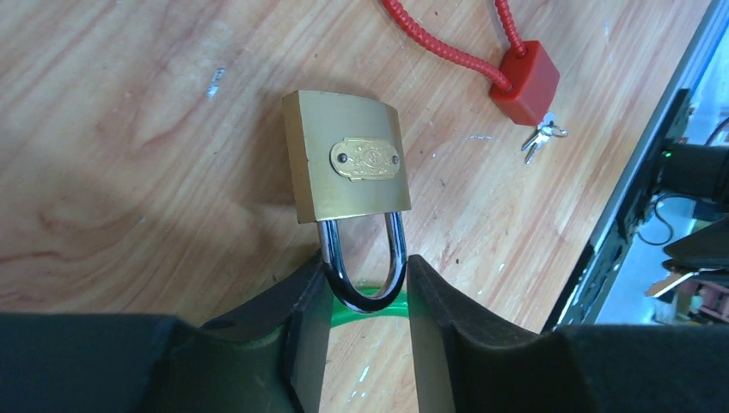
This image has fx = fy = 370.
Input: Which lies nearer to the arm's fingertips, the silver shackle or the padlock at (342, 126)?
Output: The silver shackle
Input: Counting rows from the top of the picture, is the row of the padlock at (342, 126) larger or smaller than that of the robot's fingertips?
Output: Smaller
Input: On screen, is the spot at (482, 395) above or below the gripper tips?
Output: Below
